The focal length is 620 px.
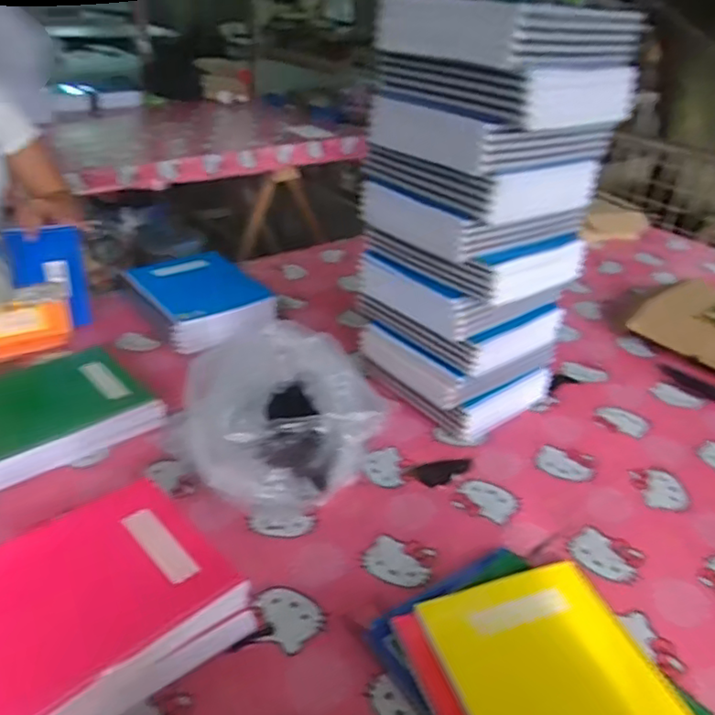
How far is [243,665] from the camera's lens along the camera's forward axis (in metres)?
0.641

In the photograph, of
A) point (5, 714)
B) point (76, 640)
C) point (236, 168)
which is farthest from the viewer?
point (236, 168)

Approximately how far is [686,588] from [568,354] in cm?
75.0

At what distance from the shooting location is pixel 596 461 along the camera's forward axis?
958mm

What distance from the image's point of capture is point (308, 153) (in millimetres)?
2718

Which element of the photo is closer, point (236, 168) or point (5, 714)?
point (5, 714)

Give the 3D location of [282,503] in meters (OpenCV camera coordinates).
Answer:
(-0.094, 0.181, 0.778)

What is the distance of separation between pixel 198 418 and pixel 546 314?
1.770 ft

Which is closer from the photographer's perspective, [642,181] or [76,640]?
[76,640]

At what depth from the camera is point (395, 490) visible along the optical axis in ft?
2.840

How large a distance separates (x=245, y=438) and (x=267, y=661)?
23.3 cm

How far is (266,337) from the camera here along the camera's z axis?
956mm

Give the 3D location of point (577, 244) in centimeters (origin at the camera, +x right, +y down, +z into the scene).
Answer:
(30.9, -15.8, 87.8)

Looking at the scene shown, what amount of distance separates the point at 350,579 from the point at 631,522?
1.301ft

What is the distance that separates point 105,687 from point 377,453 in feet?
1.579

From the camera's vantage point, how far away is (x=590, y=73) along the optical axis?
2.491 feet

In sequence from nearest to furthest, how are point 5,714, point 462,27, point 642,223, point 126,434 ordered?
1. point 5,714
2. point 462,27
3. point 126,434
4. point 642,223

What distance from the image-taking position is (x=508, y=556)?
2.499 ft

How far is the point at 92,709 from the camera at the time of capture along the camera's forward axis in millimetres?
538

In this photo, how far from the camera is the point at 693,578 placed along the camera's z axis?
31.05 inches

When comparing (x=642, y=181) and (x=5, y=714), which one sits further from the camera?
(x=642, y=181)

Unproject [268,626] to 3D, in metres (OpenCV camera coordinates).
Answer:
(-0.097, 0.292, 0.679)

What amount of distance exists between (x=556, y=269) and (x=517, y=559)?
409 millimetres
